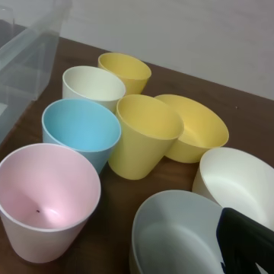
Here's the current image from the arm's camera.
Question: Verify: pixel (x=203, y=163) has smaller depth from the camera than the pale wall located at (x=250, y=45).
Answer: yes

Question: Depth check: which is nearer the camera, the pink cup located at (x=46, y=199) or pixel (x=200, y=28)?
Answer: The pink cup located at (x=46, y=199) is nearer the lens.

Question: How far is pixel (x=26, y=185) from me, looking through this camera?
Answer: I'd say 20.8 centimetres.

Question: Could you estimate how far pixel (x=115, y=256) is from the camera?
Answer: It's 23.1 centimetres away.

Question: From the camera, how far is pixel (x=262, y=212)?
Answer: It's roughly 34.2 centimetres from the lens.

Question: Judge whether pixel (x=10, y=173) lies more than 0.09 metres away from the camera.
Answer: yes

